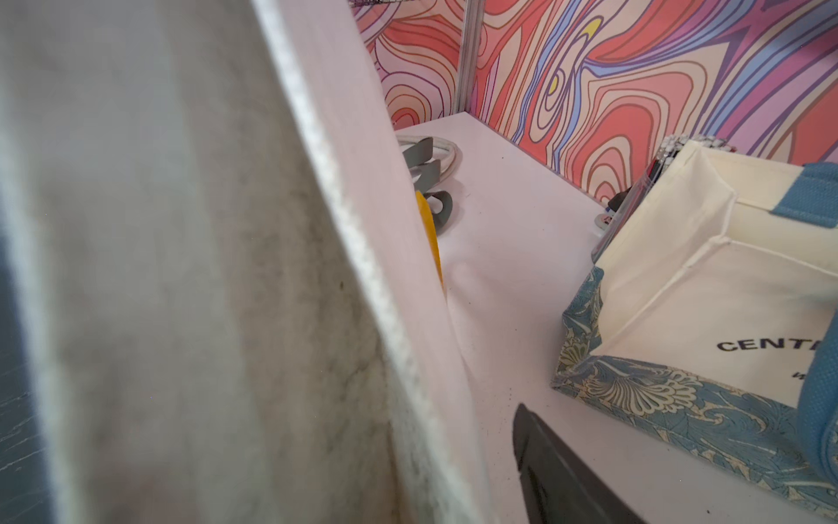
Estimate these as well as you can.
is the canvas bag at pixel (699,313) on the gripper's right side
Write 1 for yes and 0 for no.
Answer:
1
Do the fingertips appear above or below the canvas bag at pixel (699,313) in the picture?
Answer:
below
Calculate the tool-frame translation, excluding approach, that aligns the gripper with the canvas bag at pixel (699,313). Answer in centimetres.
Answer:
21.6 cm to the right; 4.0 cm down
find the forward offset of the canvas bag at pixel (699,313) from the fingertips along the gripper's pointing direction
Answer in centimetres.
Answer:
11.6 cm
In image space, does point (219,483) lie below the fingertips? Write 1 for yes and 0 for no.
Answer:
1
